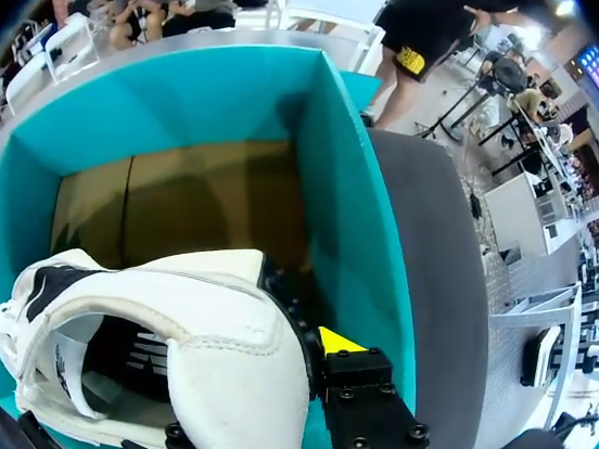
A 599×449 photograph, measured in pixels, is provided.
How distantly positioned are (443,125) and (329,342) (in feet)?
7.64

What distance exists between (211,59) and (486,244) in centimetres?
202.0

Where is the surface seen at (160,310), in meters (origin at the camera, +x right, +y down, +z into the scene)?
(-0.045, 0.027, 0.060)

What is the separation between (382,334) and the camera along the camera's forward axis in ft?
0.37

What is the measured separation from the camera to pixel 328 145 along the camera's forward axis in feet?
0.57

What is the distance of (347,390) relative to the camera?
0.07 meters

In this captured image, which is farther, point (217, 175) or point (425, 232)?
point (425, 232)

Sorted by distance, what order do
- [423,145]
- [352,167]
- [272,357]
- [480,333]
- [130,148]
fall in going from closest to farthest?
[272,357] → [352,167] → [130,148] → [480,333] → [423,145]

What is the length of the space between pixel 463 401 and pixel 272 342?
40.7 cm

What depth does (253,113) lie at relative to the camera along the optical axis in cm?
22.2

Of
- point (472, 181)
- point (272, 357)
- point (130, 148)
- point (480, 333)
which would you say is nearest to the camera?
point (272, 357)

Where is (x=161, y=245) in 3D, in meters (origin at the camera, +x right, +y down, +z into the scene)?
(-0.144, 0.019, 0.206)

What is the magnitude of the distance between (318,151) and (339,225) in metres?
0.07

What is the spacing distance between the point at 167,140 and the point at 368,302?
0.26 meters

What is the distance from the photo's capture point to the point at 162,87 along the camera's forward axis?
0.511 ft

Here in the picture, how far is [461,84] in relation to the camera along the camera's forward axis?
2401 millimetres

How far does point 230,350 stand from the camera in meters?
0.06

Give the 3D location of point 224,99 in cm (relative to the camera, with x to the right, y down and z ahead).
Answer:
(-7.4, -12.6, 19.4)

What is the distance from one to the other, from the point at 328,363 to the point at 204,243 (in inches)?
7.12

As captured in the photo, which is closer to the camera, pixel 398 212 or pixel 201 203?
pixel 201 203

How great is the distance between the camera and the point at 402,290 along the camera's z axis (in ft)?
0.34

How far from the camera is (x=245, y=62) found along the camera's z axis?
15.9cm

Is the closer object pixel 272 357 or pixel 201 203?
pixel 272 357
